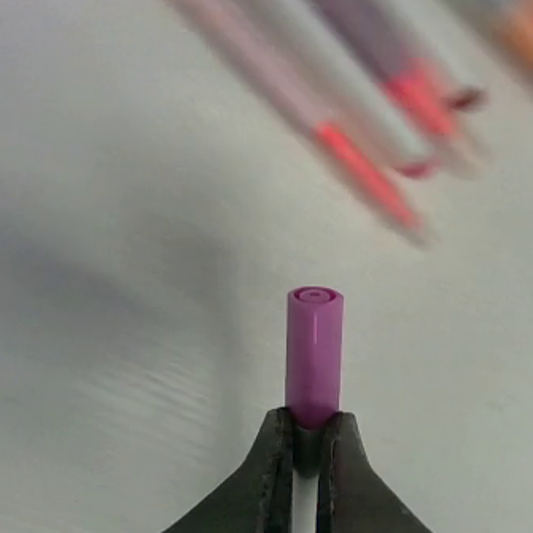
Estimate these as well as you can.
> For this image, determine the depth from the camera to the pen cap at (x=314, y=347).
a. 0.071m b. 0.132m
b. 0.132m
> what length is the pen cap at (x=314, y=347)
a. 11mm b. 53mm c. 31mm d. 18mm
c. 31mm
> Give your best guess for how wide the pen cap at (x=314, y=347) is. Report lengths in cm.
1.2cm
